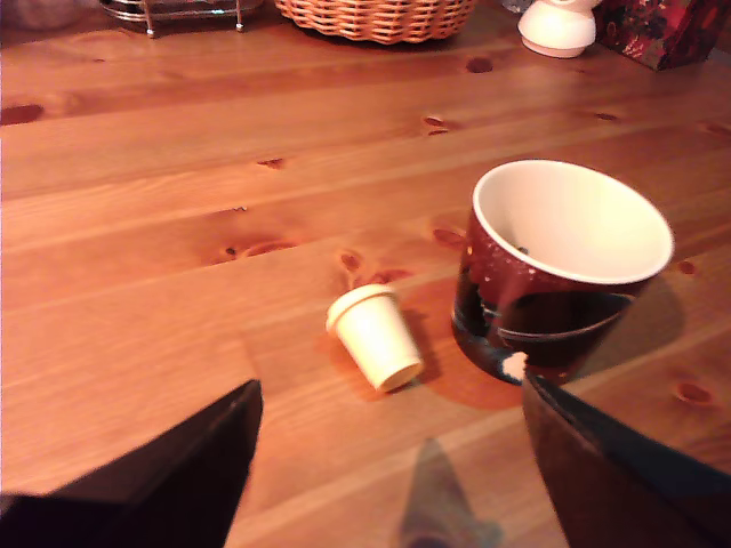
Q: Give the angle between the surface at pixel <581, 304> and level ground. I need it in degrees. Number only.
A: 85
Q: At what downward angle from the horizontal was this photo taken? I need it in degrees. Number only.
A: 44
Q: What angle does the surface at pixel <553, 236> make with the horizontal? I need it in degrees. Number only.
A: 81
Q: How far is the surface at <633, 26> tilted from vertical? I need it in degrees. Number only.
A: 0
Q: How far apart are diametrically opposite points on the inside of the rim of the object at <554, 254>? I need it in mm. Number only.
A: 76
